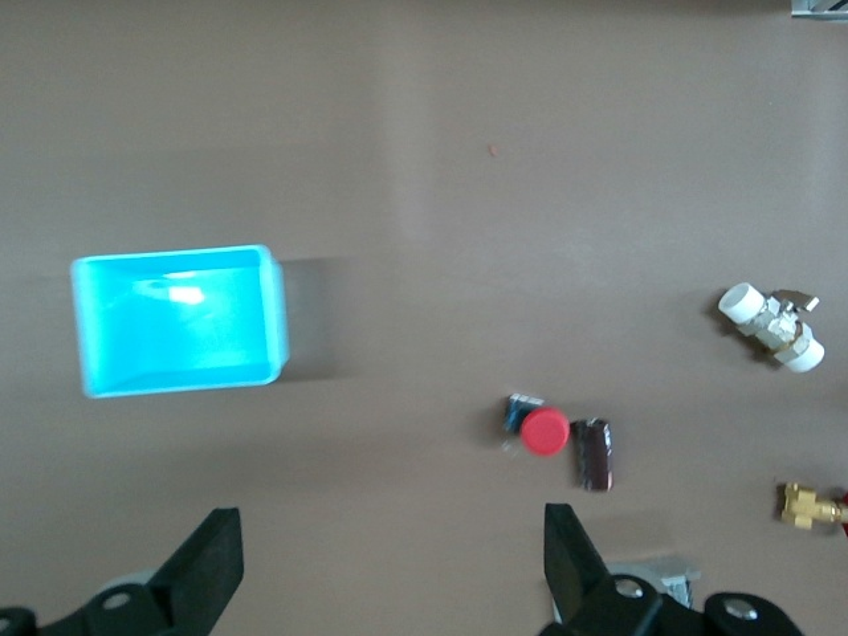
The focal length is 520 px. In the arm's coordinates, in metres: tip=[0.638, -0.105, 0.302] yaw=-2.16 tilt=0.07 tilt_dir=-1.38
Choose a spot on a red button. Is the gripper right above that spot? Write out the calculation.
Red button: pixel (546, 429)
Spot straight below the gripper: (401, 378)
Offset right in the image ≈ 0.114 m
Offset up in the image ≈ -0.033 m
Image right, in the arm's axes = (cos(yaw), sin(yaw)) = (cos(-2.16), sin(-2.16)) = (-0.556, -0.831)
Image up, in the arm's axes = (-sin(yaw), cos(yaw)) = (0.831, -0.556)
Move = offset right × image right + offset up × image up = 0.114 × (-0.556, -0.831) + (-0.033) × (0.831, -0.556) = (-0.091, -0.076) m
Target = tip + move = (0.638, -0.105) + (-0.091, -0.076) = (0.547, -0.181) m
Length of the move = √((-0.091)² + (-0.076)²) = 0.119 m
Lined up (within 0.02 m)? 0.119 ≥ 0.02, so no
